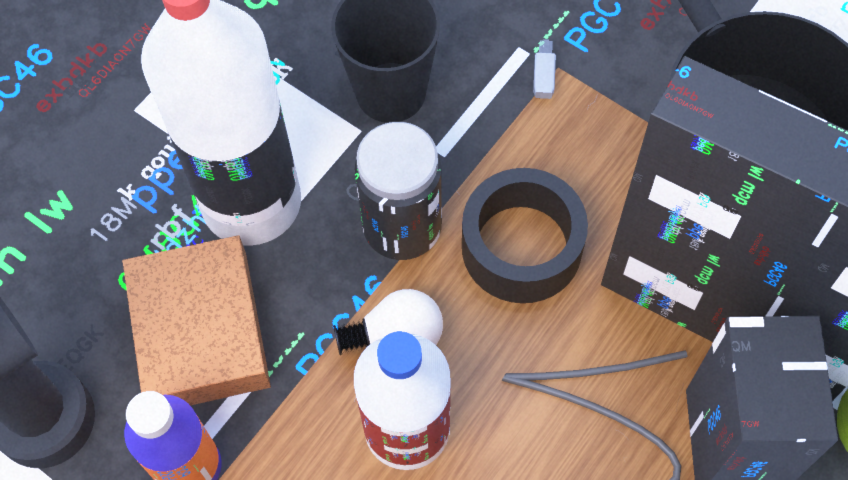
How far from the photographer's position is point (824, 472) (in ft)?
3.248

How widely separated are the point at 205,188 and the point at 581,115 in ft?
1.138

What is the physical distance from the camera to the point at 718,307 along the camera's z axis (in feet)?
3.194

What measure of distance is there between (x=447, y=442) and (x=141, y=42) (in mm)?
473

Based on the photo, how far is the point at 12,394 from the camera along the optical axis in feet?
2.934

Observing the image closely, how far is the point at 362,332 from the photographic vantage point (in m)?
1.001

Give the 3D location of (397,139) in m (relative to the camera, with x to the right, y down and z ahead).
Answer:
(-0.020, -0.077, 0.969)

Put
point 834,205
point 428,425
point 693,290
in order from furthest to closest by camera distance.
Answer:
point 693,290 → point 428,425 → point 834,205

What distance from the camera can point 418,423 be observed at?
0.882m

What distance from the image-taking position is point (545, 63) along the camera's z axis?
3.709 ft

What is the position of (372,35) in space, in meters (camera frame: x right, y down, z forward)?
(-0.045, -0.180, 1.110)

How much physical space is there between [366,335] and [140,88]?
1.098 ft

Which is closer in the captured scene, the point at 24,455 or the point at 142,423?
the point at 142,423

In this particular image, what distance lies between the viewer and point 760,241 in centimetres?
85.6

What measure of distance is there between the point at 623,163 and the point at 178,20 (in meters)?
0.443

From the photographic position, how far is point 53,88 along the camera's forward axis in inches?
45.15

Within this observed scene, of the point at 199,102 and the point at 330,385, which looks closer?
the point at 199,102
